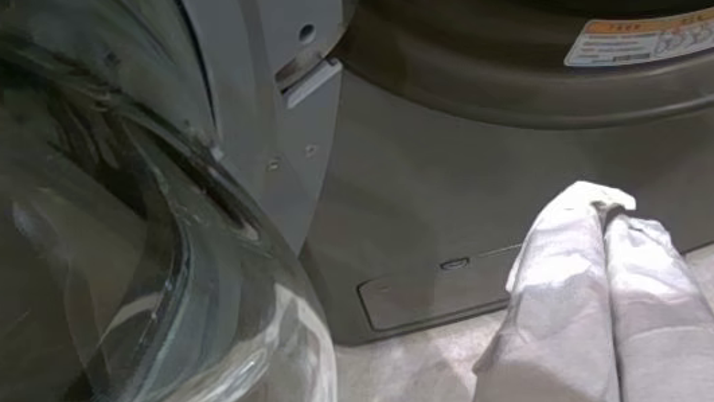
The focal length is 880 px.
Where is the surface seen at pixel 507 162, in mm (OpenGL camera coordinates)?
(106, 28, -619)

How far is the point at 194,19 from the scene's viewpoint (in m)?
0.338

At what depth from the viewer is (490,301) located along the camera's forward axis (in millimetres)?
823

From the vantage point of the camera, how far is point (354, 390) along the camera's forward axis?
83.7cm

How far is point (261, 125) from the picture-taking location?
39.9 centimetres

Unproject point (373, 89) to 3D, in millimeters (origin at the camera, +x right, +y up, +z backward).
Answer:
(10, 64, -522)

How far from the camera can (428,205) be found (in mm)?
649

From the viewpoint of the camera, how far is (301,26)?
38.7 cm

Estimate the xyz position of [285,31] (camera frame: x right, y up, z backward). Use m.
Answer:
(-0.028, 0.069, -0.380)

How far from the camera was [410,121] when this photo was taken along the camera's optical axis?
1.821ft

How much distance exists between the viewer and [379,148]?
577 mm

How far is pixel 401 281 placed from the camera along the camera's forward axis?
750 mm
